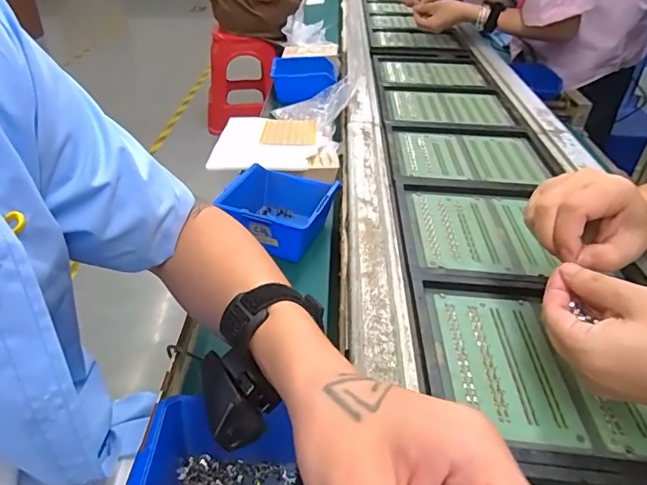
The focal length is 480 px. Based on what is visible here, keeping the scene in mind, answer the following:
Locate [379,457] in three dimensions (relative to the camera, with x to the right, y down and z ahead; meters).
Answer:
(0.021, 0.083, 0.192)

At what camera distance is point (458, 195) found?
1.976 ft

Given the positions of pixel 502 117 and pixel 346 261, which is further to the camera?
pixel 502 117

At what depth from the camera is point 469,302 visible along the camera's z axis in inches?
17.89

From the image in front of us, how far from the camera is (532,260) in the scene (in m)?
0.514

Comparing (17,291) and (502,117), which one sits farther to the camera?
(502,117)

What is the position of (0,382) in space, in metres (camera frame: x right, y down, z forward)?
(-0.156, 0.068, 0.222)

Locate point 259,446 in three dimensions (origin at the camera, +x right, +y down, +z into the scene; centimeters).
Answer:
(-5.1, 16.1, 38.4)

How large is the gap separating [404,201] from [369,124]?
0.202 metres

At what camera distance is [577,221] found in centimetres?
36.9

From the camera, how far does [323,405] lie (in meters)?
0.216

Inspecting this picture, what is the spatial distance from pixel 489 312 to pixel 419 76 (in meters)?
0.657

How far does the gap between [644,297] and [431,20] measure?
0.923 metres

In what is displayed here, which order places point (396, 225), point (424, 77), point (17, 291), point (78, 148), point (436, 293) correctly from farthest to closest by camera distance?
point (424, 77), point (396, 225), point (436, 293), point (78, 148), point (17, 291)

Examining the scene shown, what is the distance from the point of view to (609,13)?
1067 mm

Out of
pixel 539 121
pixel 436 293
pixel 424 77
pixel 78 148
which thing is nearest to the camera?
pixel 78 148

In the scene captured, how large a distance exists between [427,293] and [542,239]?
0.369 feet

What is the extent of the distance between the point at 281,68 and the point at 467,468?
0.909m

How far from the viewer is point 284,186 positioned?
0.655 m

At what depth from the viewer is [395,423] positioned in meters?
0.199

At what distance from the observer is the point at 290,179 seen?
2.152 ft

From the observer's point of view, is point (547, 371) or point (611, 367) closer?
point (611, 367)

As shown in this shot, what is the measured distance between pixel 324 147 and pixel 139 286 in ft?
3.122
